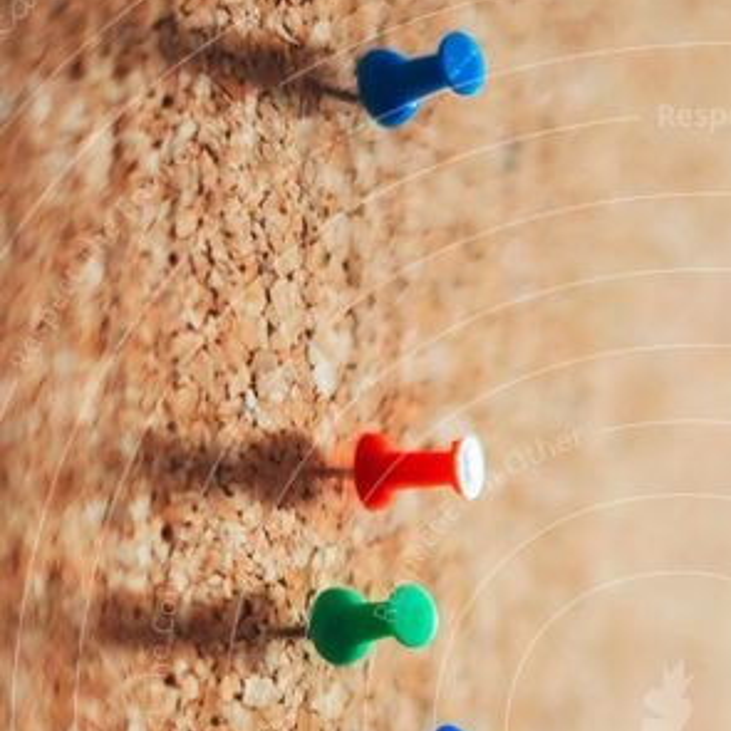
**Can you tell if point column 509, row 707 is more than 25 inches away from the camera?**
Nope

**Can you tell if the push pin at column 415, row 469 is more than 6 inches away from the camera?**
Yep

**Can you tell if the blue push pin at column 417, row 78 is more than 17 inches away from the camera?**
Nope

